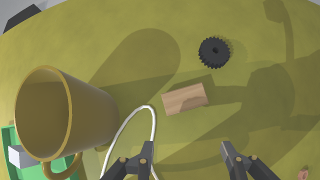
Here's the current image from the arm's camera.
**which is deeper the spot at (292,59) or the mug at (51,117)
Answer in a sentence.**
For the spot at (292,59) versus the mug at (51,117), the deeper object is the spot at (292,59).

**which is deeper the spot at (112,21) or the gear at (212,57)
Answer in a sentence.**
For the spot at (112,21) versus the gear at (212,57), the deeper object is the spot at (112,21).

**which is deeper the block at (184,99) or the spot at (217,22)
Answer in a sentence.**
For the block at (184,99) versus the spot at (217,22), the deeper object is the spot at (217,22).

